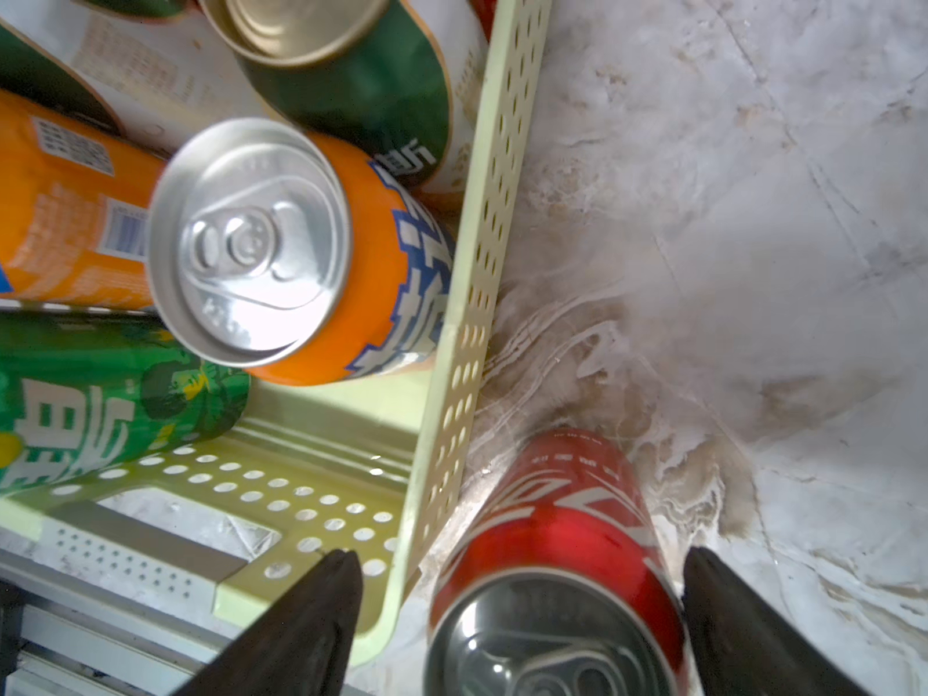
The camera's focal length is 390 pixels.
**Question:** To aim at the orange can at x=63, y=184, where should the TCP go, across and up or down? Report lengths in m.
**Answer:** left 0.150; up 0.075

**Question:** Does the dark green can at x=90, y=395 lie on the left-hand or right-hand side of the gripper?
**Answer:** left

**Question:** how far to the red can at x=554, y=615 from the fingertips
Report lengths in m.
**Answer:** 0.016

